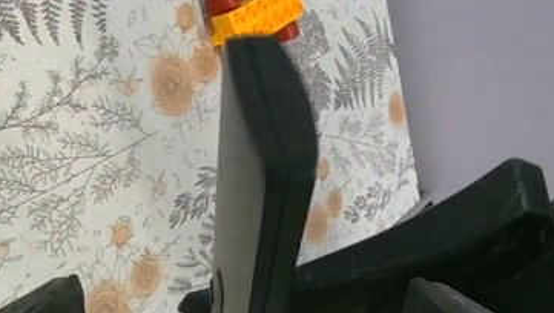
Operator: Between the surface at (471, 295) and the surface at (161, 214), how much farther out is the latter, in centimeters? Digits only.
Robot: 27.5
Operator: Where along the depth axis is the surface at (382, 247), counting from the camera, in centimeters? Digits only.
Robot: 20.8
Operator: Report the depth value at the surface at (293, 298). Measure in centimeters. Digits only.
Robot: 21.3
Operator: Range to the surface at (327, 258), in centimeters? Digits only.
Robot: 21.5
